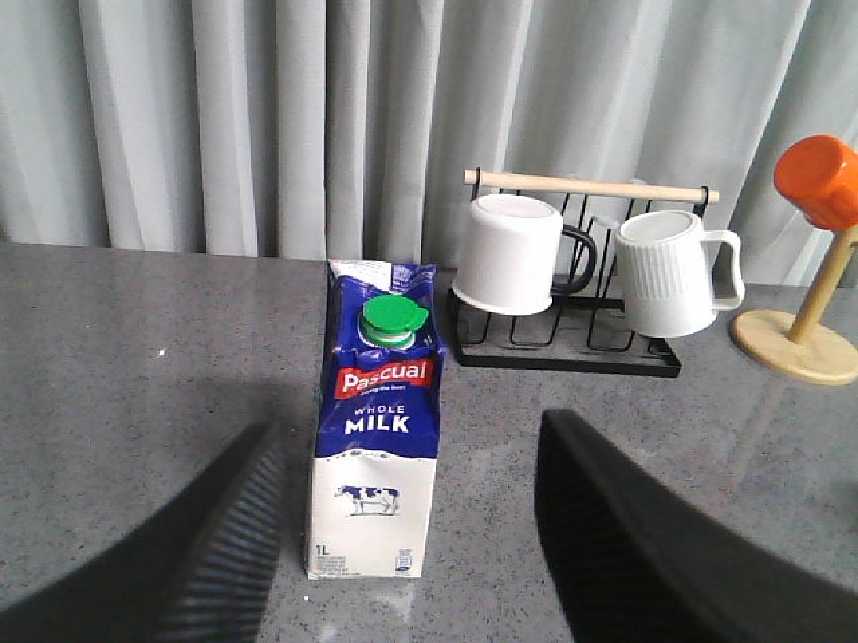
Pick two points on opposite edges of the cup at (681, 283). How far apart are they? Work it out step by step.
True size ≈ 11.4 cm
Endpoints: (673, 211), (687, 333)
Size in pixels = √((687 - 673)² + (333 - 211)²) = 123 px
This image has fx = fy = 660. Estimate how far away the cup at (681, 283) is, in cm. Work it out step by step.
Depth = focal length · true size / size in pixels = 660 · 11.4 / 123 = 61.2 cm
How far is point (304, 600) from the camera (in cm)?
41.4
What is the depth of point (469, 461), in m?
0.535
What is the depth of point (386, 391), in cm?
36.4
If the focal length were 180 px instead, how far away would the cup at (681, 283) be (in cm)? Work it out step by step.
Depth = focal length · true size / size in pixels = 180 · 11.4 / 123 = 16.7 cm
